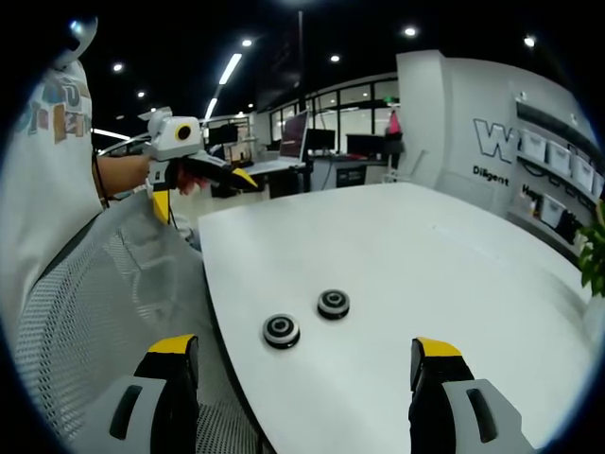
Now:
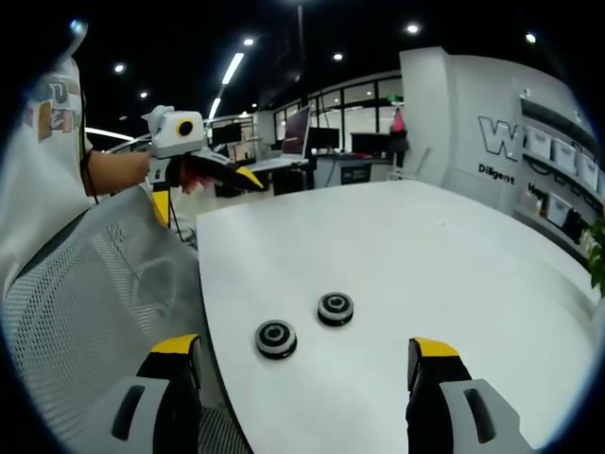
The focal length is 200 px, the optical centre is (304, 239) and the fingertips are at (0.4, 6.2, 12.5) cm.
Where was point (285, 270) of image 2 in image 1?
[285, 269]
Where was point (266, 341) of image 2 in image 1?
[272, 333]
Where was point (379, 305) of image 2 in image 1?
[373, 301]
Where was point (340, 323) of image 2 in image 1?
[338, 316]
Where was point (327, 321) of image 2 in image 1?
[326, 315]
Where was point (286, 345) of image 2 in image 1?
[291, 336]
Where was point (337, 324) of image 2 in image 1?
[334, 318]
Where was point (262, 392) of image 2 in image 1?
[271, 378]
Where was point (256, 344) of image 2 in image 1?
[264, 335]
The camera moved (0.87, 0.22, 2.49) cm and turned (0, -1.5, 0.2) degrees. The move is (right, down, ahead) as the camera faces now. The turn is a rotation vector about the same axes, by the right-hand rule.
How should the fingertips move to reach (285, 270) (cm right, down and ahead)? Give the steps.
In image 1: (285, 269)
Lens distortion: small
Without the rotation = (285, 269) rotated by (0, 1.5, -0.2) degrees = (290, 269)
Shift in x = 290 − 285 = 5 px, too small to triangulate
Estimated depth ≈ 31.1 cm
Right of the camera = (x − centre x) × depth / focal length = (285 − 304) × 31.1 / 200 = -3.0 cm
Down from the camera = (y − centre y) × depth / focal length = (270 − 239) × 31.1 / 200 = 4.8 cm
From the fingertips = (right, down, depth) − fingertips = (-3.0, 4.8, 31.1) − (0.4, 6.2, 12.5) = (-3.4, -1.4, 18.6) cm
Between the fingers? no
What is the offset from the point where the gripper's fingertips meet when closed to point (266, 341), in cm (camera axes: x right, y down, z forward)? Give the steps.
In image 1: (272, 333)
Lens distortion: too large to triangulate
Estimated depth ≈ 17.7 cm
Right of the camera ≈ -3.8 cm
Down from the camera ≈ 10.1 cm
From the fingertips = (right, down, depth) − fingertips = (-3.8, 10.1, 17.7) − (0.4, 6.2, 12.5) = (-4.2, 3.9, 5.2) cm
Between the fingers? no
